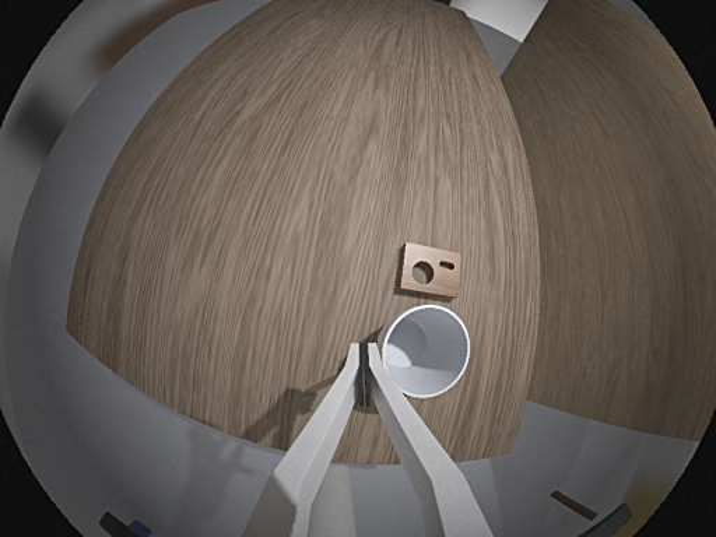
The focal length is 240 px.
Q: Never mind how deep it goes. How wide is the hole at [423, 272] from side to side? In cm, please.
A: 2.5 centimeters.
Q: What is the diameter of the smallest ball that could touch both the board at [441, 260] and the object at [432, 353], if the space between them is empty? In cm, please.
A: 2.6 centimeters.
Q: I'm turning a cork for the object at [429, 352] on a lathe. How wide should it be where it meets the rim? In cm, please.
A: 6.8 centimeters.
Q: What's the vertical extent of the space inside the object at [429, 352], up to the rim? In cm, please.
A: 7.0 centimeters.
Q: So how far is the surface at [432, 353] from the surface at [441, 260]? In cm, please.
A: 9.7 centimeters.
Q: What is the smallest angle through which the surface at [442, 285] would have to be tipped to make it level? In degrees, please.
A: 1°.
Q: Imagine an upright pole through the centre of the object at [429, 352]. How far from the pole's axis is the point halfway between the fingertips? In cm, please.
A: 5.4 centimeters.
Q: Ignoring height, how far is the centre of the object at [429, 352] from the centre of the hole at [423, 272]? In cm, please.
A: 7.5 centimeters.
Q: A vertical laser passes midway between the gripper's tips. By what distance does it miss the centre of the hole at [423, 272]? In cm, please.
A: 9.9 centimeters.
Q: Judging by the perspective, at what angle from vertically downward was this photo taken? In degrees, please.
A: 13°.
